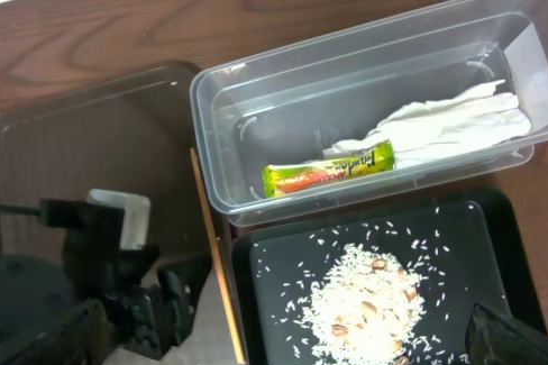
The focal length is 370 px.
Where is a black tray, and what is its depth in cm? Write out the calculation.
Location: (483, 264)
Edges: (244, 334), (532, 286)
Apparent span = sqrt((532 - 244)**2 + (334 - 286)**2) = 292 px
Actual span ~ 28.3 cm
Distance from the camera = focal length * actual span / apparent span = 370 * 28.3 / 292 = 35.9 cm
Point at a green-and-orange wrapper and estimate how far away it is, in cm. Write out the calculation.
Location: (286, 179)
Edges: (264, 182), (394, 155)
Apparent span = sqrt((394 - 264)**2 + (182 - 155)**2) = 133 px
Actual span ~ 13.2 cm
Distance from the camera = focal length * actual span / apparent span = 370 * 13.2 / 133 = 36.7 cm
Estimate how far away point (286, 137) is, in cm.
40.6
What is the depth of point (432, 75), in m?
0.390
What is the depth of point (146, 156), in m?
0.426
